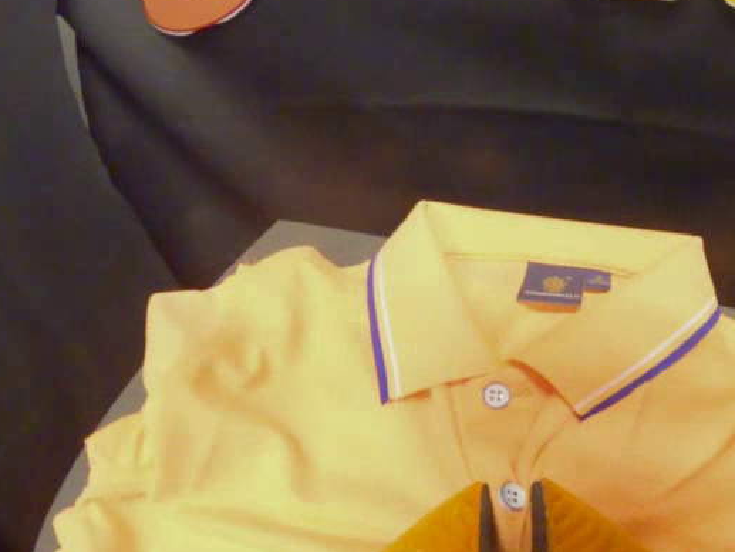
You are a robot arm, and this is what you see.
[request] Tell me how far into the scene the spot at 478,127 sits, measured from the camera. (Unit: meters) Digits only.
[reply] 0.562
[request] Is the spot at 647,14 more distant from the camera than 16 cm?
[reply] yes
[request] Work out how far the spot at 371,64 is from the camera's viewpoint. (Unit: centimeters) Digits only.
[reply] 55.8
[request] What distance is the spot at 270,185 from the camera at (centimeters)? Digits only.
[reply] 81.2
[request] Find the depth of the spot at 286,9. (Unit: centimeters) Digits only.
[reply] 52.9
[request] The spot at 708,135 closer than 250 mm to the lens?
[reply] no
